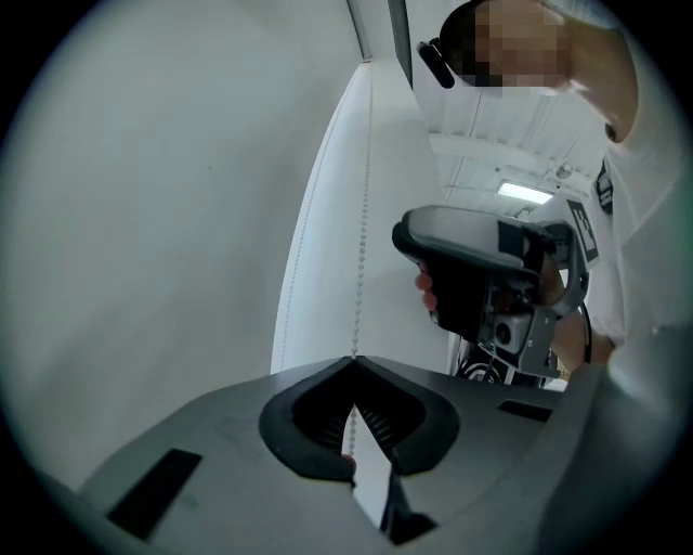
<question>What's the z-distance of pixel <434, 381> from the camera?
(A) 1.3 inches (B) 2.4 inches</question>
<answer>B</answer>
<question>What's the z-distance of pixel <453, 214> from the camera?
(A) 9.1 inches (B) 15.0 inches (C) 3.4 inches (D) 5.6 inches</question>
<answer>C</answer>
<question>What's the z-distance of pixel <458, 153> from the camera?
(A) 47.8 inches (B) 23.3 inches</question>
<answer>A</answer>
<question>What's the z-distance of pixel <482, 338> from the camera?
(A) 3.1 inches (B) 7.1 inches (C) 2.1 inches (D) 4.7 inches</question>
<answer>D</answer>
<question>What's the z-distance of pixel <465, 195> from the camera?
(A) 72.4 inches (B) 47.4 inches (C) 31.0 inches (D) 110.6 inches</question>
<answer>A</answer>
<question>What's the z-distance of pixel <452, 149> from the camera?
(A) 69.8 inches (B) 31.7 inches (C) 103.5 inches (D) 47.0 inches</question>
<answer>D</answer>
